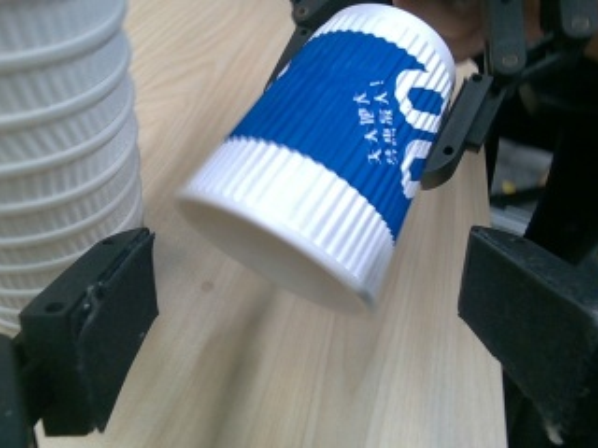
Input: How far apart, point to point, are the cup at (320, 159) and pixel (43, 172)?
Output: The distance is about 3.1 in.
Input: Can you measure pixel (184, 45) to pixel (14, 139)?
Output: Close to 11.2 in.
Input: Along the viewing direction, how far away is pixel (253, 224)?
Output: I'd say 4.2 in.
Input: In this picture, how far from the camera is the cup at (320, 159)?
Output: About 4.4 in.
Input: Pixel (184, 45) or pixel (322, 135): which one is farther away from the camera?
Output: Pixel (184, 45), I'd say.
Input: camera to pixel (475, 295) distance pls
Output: 3.5 in.
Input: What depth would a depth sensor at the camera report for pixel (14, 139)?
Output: That's 3.8 in.
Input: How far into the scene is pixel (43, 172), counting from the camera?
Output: About 4.3 in.
